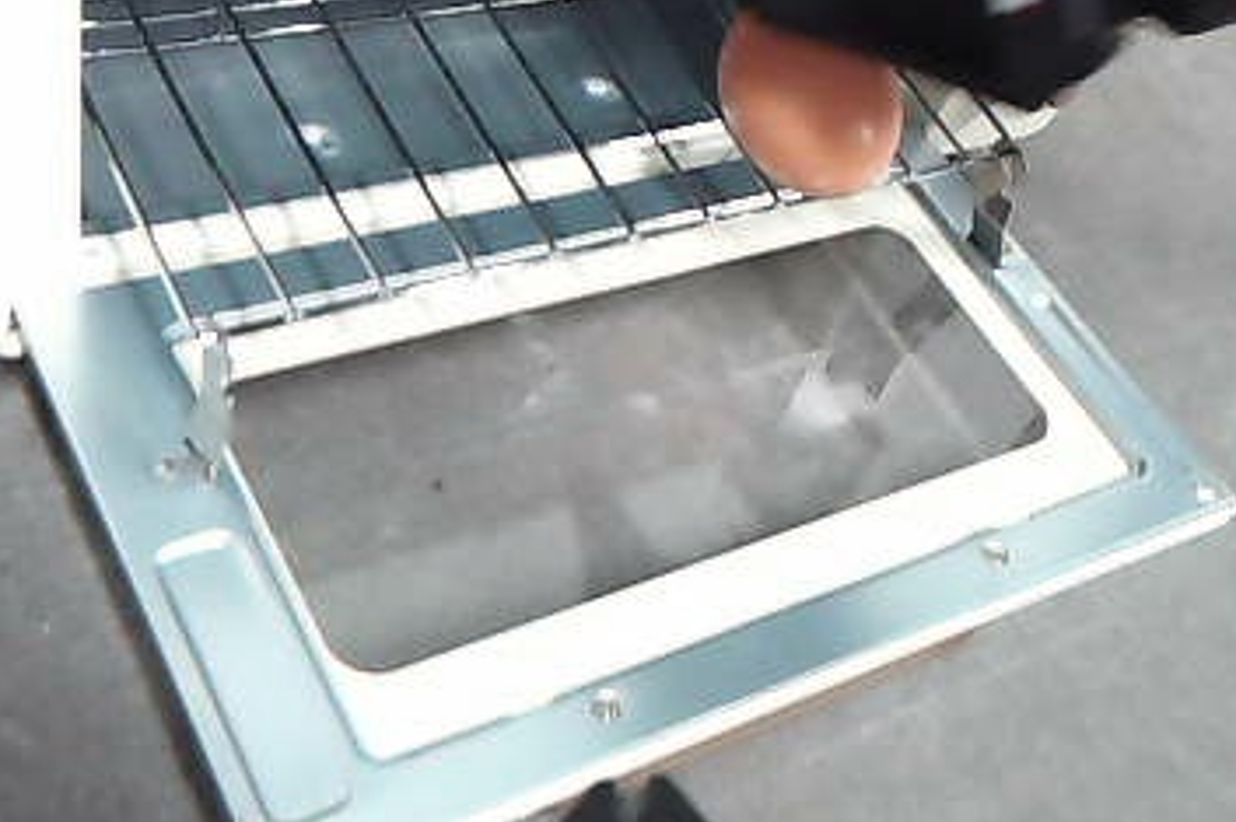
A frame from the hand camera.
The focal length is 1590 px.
range to the egg: 419 mm
breadth of the egg: 51 mm
